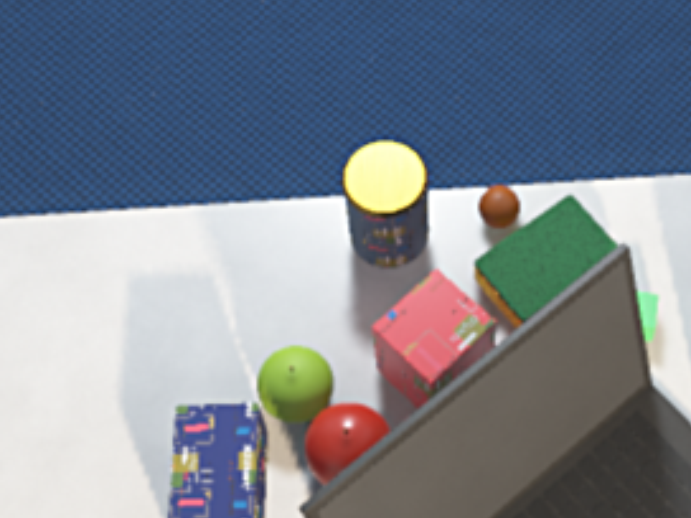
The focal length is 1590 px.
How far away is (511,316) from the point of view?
1404 millimetres

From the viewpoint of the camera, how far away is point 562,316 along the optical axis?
4.001ft

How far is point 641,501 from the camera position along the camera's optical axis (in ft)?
4.361

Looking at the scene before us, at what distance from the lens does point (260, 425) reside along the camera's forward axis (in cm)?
133.4

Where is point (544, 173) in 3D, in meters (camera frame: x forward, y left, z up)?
(2.295, -0.289, 0.123)

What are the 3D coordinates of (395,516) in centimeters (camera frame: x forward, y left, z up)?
(123.2, -3.9, -19.6)

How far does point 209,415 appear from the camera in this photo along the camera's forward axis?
4.337ft

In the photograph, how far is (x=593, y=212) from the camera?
1462mm

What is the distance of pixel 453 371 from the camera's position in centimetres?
132.4

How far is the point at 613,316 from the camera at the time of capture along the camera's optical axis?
1268 mm

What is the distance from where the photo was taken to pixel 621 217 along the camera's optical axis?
4.782ft

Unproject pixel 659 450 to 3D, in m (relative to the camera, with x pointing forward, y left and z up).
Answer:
(1.348, -0.267, -0.165)
